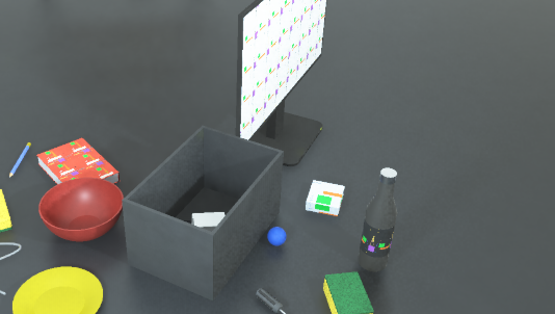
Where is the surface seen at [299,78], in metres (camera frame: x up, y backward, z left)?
(0.206, -1.767, -0.058)

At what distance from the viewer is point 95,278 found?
1.30 m

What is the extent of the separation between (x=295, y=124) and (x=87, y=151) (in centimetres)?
55.0

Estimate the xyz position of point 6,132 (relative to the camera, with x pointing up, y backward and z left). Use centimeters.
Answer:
(6.4, -171.9, 70.7)

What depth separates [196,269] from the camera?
127.2 cm

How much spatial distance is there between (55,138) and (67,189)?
0.29m

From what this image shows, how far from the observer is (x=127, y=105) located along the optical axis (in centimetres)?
185.7

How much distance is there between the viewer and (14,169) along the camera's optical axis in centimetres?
158.0

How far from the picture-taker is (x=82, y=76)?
1.98 m

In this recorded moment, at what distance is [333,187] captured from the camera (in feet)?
5.14

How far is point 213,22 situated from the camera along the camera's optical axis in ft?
7.64

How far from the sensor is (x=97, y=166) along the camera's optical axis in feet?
5.17

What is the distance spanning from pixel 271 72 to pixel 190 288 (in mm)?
534

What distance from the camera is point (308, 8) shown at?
167.2 centimetres

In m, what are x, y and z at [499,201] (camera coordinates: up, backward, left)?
(-0.103, -1.603, -0.517)
